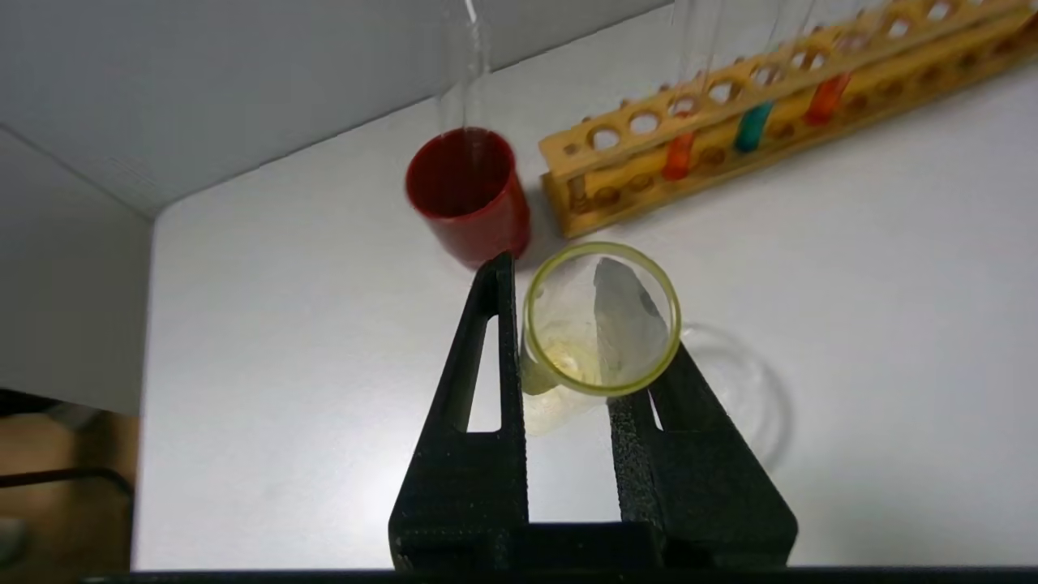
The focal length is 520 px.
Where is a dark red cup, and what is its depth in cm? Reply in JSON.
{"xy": [463, 185], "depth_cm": 42.4}
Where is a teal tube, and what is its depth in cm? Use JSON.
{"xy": [755, 118], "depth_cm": 37.4}
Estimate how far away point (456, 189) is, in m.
0.423
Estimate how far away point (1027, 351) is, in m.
0.322
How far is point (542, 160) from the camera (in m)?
0.479
